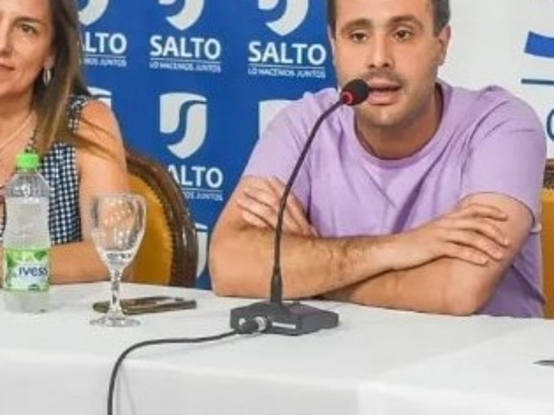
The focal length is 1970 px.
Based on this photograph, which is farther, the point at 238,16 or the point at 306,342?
the point at 238,16

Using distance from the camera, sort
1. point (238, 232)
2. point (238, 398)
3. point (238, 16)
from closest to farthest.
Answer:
point (238, 398)
point (238, 232)
point (238, 16)

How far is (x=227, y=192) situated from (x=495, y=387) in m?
2.27

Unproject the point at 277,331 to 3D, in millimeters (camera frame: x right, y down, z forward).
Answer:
(0, 165, 2639)

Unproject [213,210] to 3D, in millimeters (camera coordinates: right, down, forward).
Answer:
(-144, 6, 4536)

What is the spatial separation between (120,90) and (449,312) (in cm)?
185

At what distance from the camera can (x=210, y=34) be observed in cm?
446

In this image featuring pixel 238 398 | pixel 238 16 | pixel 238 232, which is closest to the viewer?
pixel 238 398

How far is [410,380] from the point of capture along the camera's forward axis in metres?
2.32

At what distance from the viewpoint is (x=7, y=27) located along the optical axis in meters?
3.41

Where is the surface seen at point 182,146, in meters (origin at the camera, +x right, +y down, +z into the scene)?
(-0.22, -0.14, 4.54)

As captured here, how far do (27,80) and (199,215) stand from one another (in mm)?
1173

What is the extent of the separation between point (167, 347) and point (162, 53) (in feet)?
6.74

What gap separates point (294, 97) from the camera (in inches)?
173

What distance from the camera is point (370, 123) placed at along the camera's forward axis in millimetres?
3204

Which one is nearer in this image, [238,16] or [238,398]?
[238,398]

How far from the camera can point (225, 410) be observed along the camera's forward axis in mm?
2392

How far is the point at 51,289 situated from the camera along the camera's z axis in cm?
303

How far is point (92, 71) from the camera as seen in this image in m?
4.61

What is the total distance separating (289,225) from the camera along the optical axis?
3.18 m

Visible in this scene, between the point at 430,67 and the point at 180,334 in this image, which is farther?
the point at 430,67

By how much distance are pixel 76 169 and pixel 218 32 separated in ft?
3.58

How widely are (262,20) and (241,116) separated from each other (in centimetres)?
23
